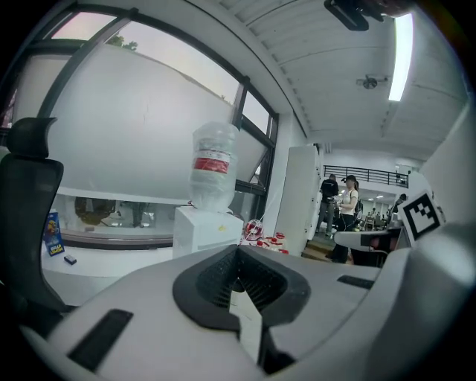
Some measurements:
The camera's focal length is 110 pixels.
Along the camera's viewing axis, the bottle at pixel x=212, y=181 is 49.9 centimeters out.
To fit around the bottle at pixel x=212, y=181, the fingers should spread 21.0 centimeters.
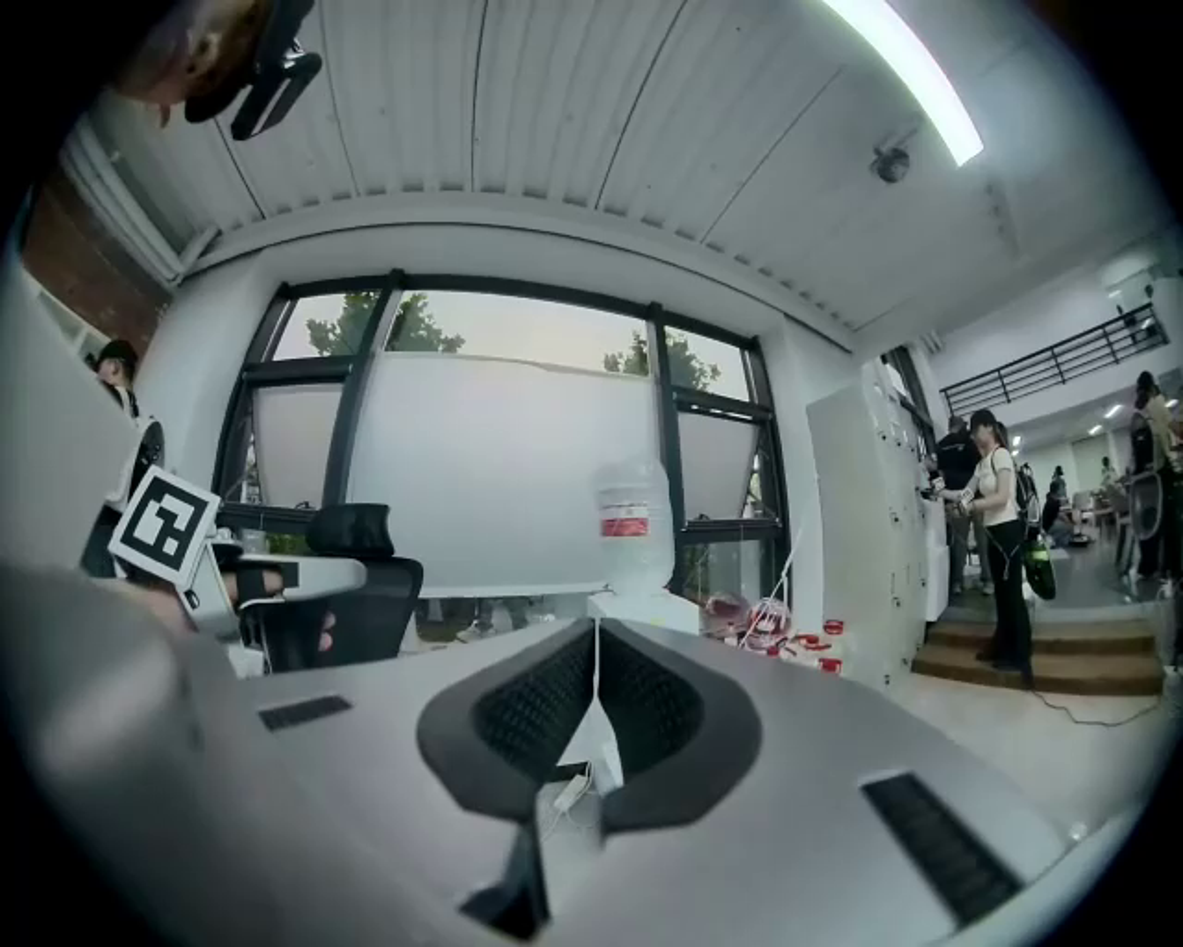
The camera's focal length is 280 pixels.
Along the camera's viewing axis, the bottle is 85.8 centimeters out.
